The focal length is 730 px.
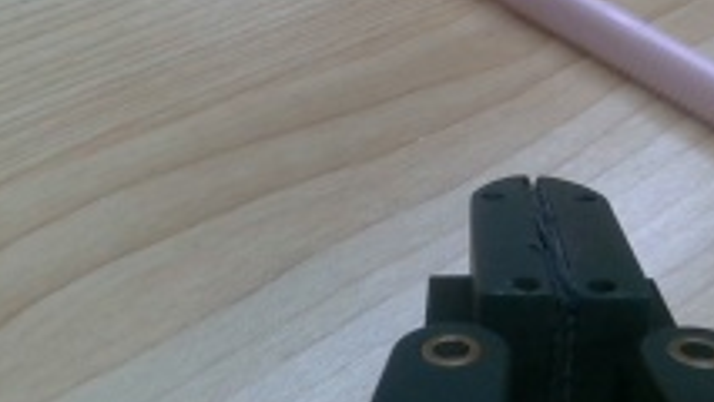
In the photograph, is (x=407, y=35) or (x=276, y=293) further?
(x=407, y=35)

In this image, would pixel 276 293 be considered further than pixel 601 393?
Yes

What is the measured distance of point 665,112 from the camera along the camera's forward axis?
0.157 metres

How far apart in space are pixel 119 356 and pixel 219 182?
0.038 metres

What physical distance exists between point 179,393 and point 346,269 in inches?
1.44

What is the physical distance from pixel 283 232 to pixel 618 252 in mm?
75

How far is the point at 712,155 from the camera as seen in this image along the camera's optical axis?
151 mm

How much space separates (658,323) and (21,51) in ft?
0.478

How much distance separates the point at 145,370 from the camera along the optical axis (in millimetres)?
134

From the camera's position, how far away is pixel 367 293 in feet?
0.456

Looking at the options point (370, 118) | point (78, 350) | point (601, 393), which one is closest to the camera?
point (601, 393)

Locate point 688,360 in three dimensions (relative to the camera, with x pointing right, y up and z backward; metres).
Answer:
(0.035, -0.017, -0.071)

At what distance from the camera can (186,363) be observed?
0.134 metres

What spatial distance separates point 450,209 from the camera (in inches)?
5.79

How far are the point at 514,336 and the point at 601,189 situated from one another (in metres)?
0.077

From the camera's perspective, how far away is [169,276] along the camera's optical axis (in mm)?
143

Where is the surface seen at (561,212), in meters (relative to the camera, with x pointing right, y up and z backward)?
(0.028, -0.002, -0.098)

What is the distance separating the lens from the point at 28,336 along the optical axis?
0.454 feet

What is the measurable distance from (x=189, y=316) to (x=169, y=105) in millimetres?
48

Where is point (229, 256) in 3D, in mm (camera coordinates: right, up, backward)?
(-23, -11, -144)

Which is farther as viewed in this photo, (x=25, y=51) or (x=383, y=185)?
(x=25, y=51)

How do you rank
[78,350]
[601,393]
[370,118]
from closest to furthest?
[601,393] → [78,350] → [370,118]

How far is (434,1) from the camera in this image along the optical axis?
0.175m
